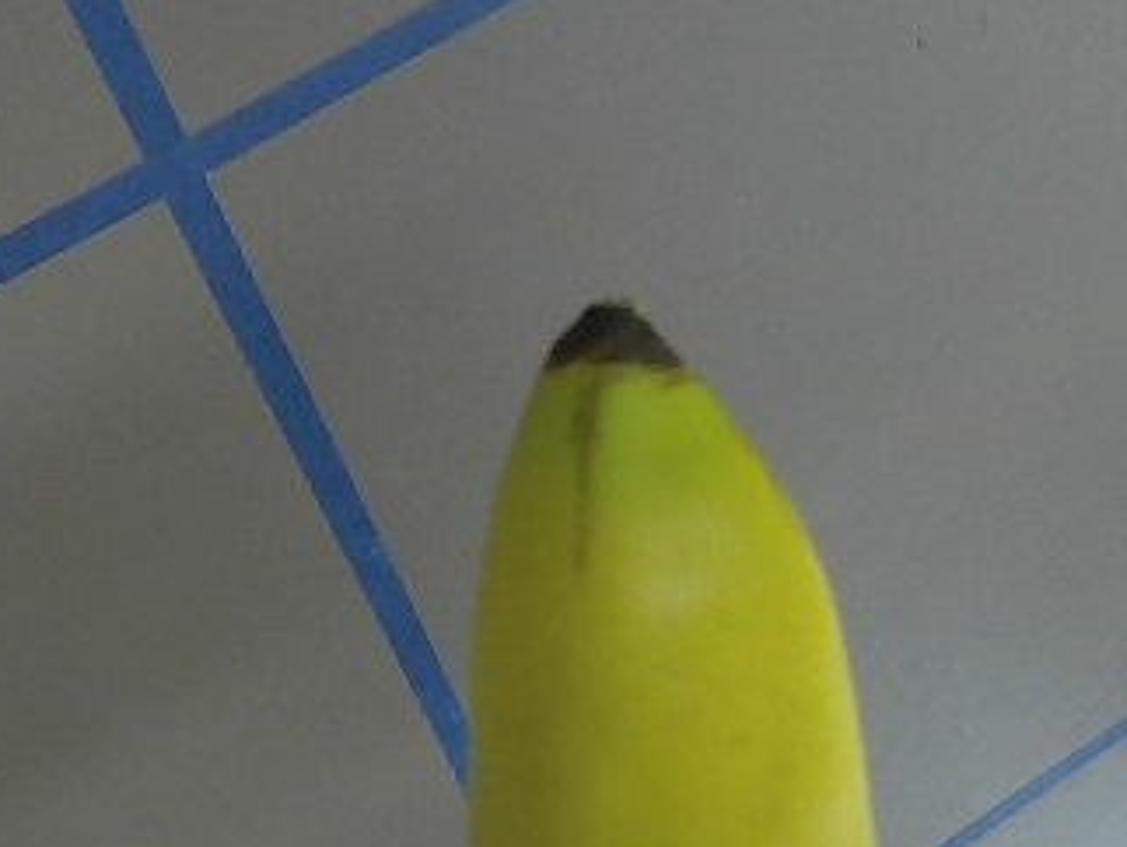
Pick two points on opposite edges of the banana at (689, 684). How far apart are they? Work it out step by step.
Real size ≈ 3.4 cm
Edge pixels: (473, 696), (847, 677)
Size in the image = √((847 − 473)² + (696 − 677)²) = 374 px
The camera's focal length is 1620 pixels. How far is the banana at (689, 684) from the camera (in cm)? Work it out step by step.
Distance = focal length × real size ÷ size in the image = 1620 × 3.4 ÷ 374 = 14.7 cm
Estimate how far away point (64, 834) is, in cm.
40.6
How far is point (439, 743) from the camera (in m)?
0.450
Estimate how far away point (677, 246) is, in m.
0.411
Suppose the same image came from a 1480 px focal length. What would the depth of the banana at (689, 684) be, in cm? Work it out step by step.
Distance = focal length × real size ÷ size in the image = 1480 × 3.4 ÷ 374 = 13.5 cm
